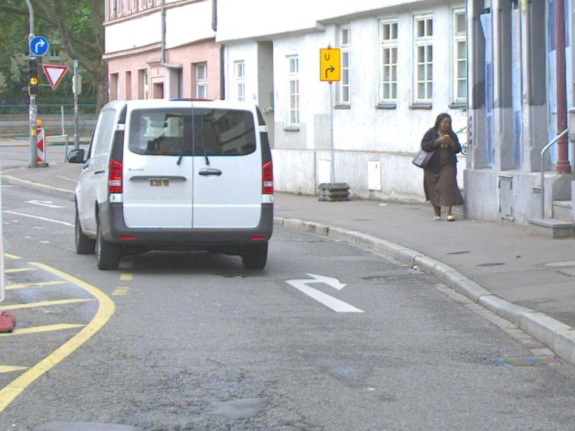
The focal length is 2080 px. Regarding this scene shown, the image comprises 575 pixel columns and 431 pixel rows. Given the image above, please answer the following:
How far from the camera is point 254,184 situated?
2177cm

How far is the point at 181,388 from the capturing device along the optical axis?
1274 cm

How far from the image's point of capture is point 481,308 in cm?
1867

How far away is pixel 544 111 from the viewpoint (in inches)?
1071

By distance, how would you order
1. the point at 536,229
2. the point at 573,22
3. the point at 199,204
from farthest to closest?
the point at 536,229, the point at 573,22, the point at 199,204

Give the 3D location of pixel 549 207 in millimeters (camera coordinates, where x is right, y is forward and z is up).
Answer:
(3371, 26770, 100)

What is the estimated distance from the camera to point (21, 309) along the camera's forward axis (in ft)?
59.2

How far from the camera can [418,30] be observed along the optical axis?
125 feet

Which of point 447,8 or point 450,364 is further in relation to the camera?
point 447,8

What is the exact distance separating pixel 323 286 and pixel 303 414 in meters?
9.39

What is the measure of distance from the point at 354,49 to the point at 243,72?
888cm

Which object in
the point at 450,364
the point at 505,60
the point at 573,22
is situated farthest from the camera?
the point at 505,60

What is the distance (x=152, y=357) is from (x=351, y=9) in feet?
90.0

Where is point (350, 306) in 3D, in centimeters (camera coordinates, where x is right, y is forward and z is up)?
(56, 1878, -81)

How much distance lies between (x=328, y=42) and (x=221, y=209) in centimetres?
2225

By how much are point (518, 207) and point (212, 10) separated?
82.5 feet

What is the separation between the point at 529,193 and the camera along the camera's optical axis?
27.7 m

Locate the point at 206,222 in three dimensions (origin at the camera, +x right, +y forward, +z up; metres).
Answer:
(-0.84, 21.68, -0.07)

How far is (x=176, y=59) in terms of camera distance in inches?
2243

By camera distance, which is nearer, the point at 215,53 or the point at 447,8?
the point at 447,8

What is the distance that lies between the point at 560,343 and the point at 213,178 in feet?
23.0

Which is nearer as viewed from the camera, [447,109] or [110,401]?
[110,401]

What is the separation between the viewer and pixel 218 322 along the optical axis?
17.0 meters
